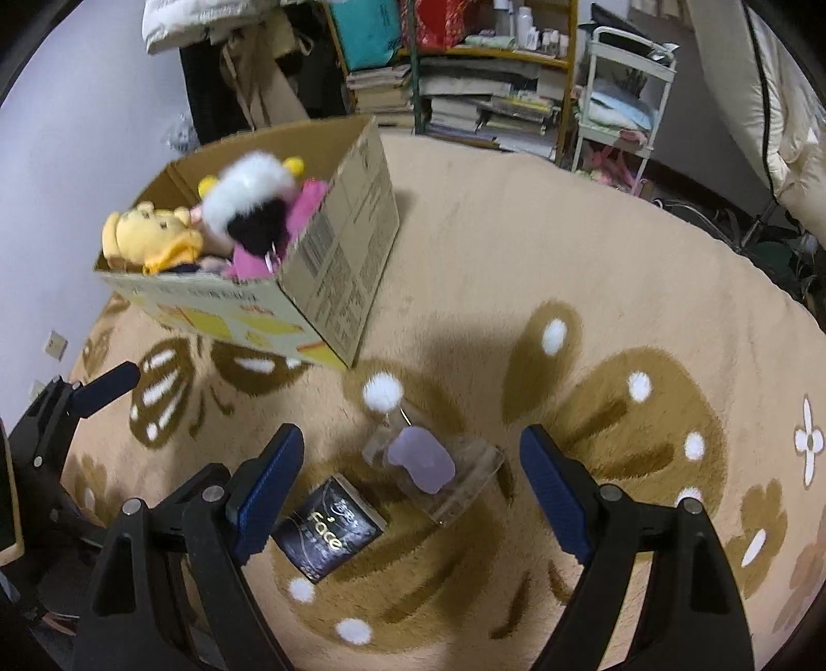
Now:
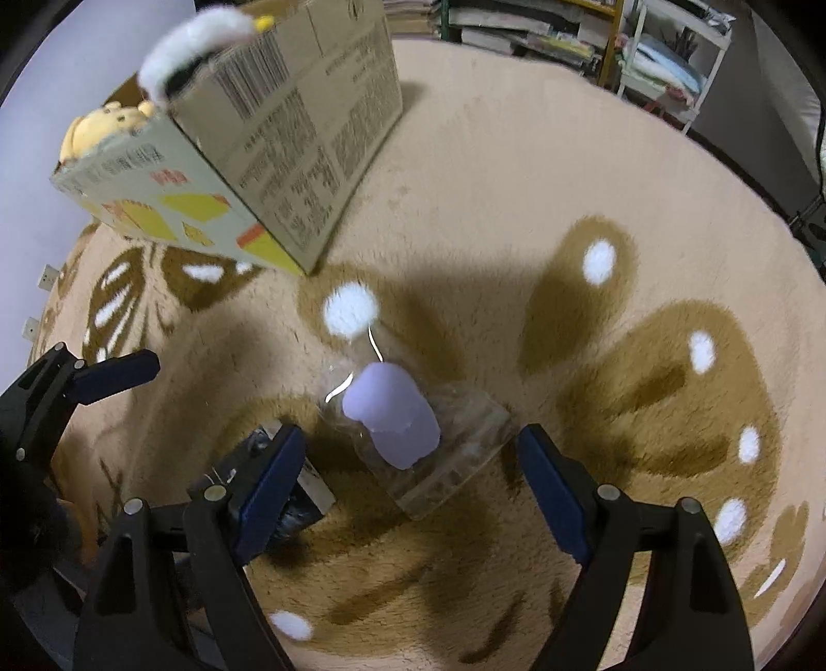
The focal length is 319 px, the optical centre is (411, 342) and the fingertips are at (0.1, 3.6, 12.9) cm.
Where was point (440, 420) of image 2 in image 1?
[453, 458]
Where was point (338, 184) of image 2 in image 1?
[364, 300]
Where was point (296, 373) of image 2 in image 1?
[349, 440]
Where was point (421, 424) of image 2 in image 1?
[441, 462]
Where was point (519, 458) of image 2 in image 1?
[519, 467]
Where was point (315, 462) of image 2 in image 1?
[368, 497]
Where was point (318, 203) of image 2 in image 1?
[354, 318]
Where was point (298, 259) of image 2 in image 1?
[344, 359]
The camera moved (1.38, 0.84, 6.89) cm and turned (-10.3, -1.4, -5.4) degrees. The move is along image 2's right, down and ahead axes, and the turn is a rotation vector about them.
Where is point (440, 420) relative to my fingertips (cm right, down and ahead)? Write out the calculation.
In image 1: (453, 458)
Lens distortion: too large to triangulate
Depth ≈ 12.4 cm
Right of the camera = (x − centre x) × depth / focal length = (440 − 411) × 12.4 / 319 = 1.1 cm
Down from the camera = (y − centre y) × depth / focal length = (420 − 342) × 12.4 / 319 = 3.0 cm
From the fingertips = (right, down, depth) − fingertips = (1.1, 3.0, 12.4) − (0.1, 3.6, 12.9) = (1.0, -0.6, -0.5) cm
Between the fingers? yes
